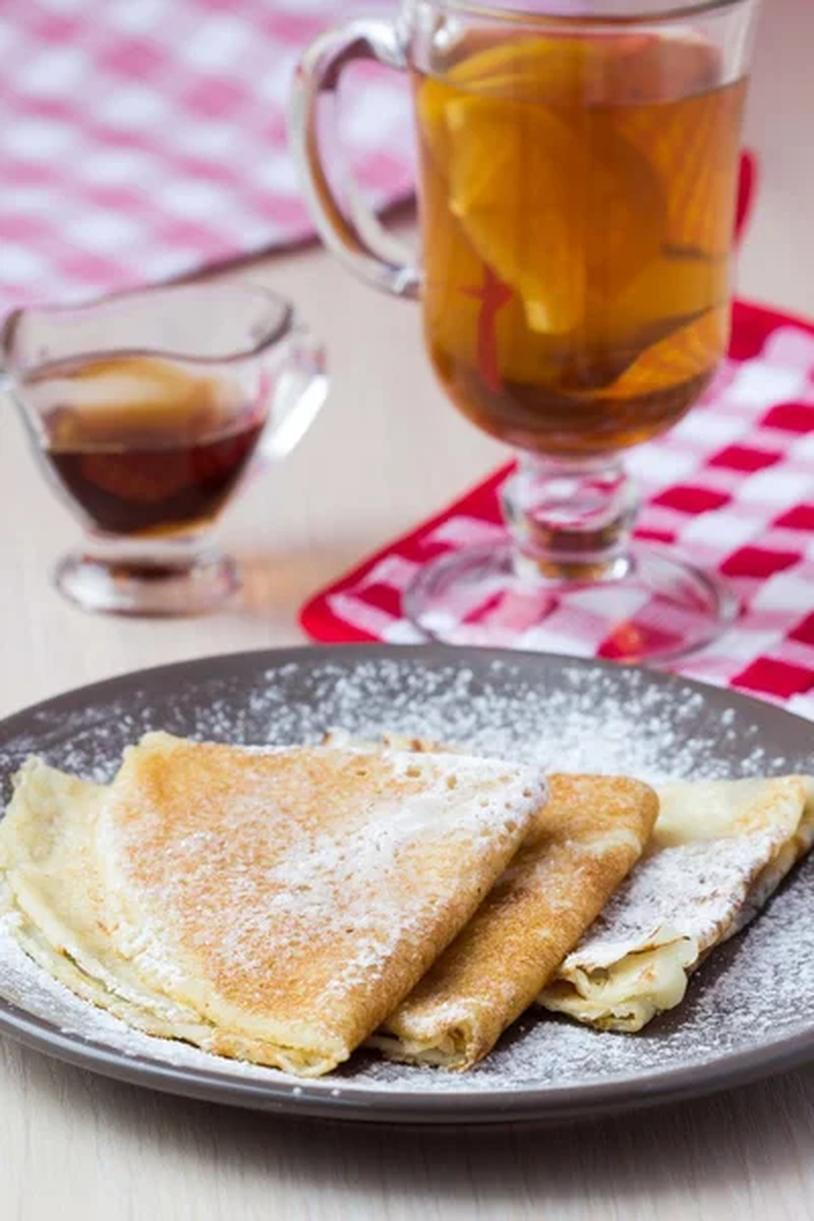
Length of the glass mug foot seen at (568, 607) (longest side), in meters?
Around 0.072 m, longest side.
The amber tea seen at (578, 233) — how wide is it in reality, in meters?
Just about 0.062 m.
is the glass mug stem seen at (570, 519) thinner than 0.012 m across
no
